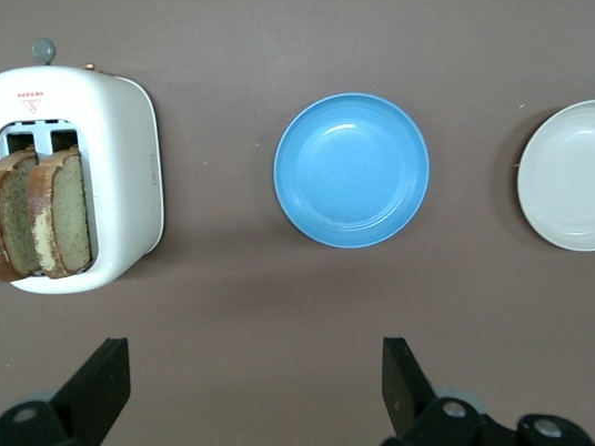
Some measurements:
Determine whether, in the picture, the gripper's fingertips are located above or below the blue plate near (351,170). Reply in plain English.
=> The gripper's fingertips appear below the blue plate near (351,170) in the picture.
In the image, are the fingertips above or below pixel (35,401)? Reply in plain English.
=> The fingertips appear above pixel (35,401) in the image.
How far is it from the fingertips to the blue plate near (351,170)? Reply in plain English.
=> Looks like 0.423 metres.
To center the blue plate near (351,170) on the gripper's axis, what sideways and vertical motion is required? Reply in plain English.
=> You'd move 0.098 metres right and 0.045 metres up.
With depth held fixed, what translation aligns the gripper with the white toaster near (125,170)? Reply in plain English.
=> Adjust 0.151 metres left and 0.053 metres up.
